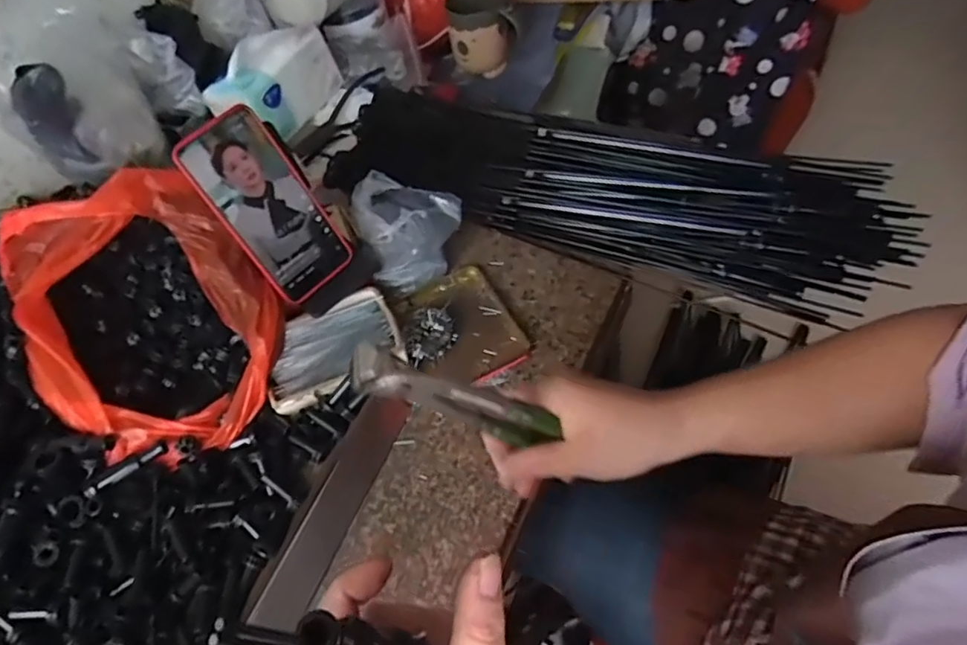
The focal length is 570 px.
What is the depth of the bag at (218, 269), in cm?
49.0
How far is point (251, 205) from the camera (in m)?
0.49
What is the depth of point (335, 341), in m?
0.51
